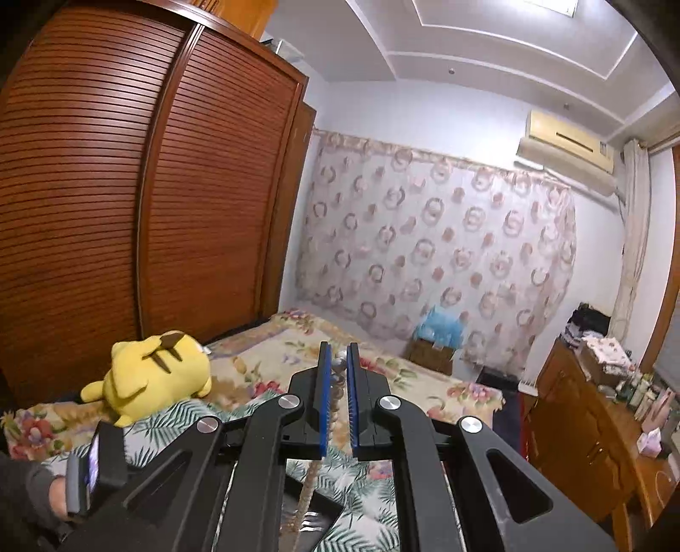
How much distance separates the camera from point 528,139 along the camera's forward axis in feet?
4.079

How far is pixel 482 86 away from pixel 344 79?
4.158 feet

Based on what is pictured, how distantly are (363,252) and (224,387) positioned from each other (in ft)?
5.169

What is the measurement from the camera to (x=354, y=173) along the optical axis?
2.061 metres

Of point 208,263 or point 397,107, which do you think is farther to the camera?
point 397,107

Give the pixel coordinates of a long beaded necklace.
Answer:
[336,384]

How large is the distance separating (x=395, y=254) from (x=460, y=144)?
3.468 ft

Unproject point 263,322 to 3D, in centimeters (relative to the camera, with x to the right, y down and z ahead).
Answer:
(-43.7, 20.4, 146.5)

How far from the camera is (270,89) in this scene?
37.48 inches

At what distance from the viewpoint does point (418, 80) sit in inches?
65.79

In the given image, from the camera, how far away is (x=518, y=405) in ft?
3.386

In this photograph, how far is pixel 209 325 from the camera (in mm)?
1165

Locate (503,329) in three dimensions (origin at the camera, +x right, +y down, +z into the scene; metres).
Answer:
(1.268, 0.327, 1.712)

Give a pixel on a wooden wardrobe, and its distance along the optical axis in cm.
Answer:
(128,191), 63.5 cm

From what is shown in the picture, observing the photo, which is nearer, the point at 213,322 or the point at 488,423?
the point at 488,423

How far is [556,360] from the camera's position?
1411 millimetres

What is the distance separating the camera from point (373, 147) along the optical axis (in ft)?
6.408

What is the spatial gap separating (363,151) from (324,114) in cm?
60.7
